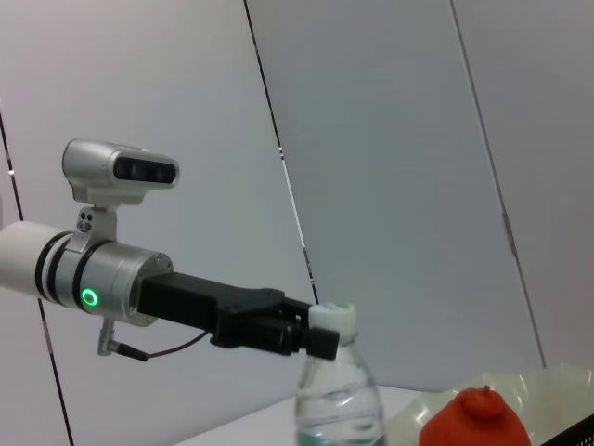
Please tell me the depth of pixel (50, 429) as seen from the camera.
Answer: It's about 74.3 centimetres away.
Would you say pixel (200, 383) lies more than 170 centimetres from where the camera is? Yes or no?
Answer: No
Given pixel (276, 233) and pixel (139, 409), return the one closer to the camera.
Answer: Going with pixel (139, 409).
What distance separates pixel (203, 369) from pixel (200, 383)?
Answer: Roughly 2.0 centimetres in a straight line.
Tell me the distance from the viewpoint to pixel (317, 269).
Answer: Approximately 94.3 centimetres.
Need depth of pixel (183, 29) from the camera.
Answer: Roughly 91.2 centimetres.
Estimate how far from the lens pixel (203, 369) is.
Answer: Somewhere near 84.8 centimetres.
